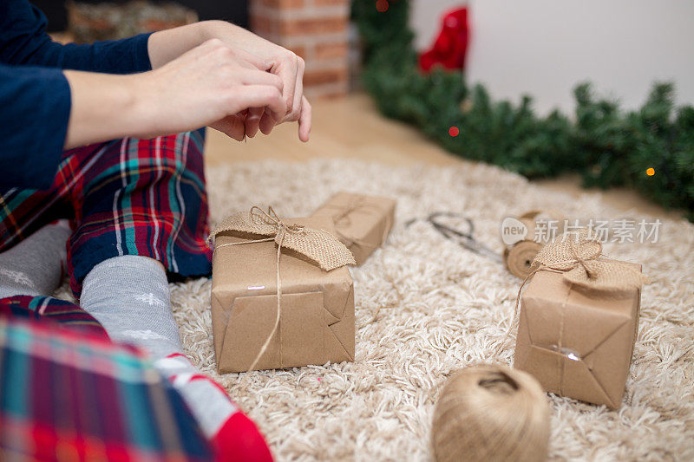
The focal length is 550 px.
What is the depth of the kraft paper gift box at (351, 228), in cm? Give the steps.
Edge pixels: (332, 195), (381, 246)
True span across the line of sight ≈ 13.7 cm
Apparent span = √((381 - 332)² + (246 - 195)²) = 71 px
Depth = focal length · true span / apparent span = 550 · 13.7 / 71 = 106.1 cm
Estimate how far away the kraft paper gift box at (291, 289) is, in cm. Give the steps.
Edge pixels: (269, 207), (269, 369)
True span across the line of sight ≈ 21.5 cm
Apparent span = 369 - 207 = 162 px
Depth = focal length · true span / apparent span = 550 · 21.5 / 162 = 73.0 cm
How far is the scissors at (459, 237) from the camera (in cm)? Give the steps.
Edge pixels: (405, 222), (502, 261)
True span across the line of sight ≈ 22.7 cm
Apparent span = √((502 - 405)² + (261 - 222)²) = 105 px
Depth = focal length · true span / apparent span = 550 · 22.7 / 105 = 118.9 cm
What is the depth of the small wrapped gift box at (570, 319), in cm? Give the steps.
Edge pixels: (591, 232), (554, 394)
True span across the line of sight ≈ 20.6 cm
Apparent span = √((591 - 554)² + (394 - 232)²) = 166 px
Depth = focal length · true span / apparent span = 550 · 20.6 / 166 = 68.3 cm
